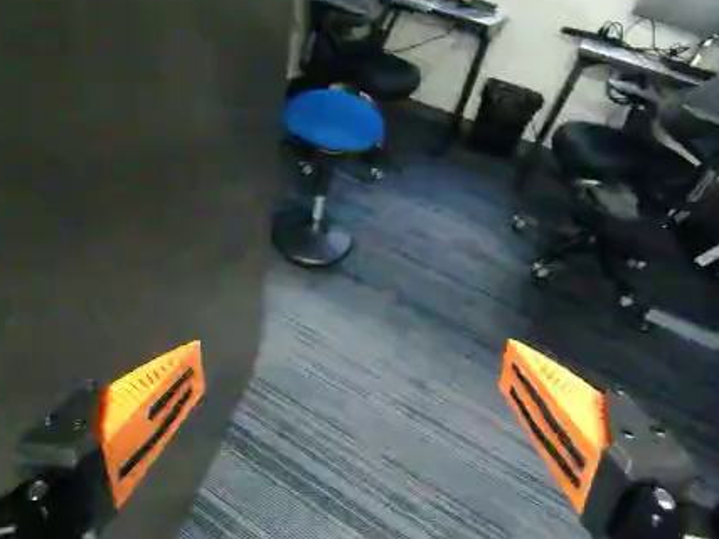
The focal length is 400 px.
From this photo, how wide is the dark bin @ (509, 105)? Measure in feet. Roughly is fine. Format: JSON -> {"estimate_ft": 1}
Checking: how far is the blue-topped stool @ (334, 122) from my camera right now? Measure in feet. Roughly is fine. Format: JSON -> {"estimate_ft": 4}
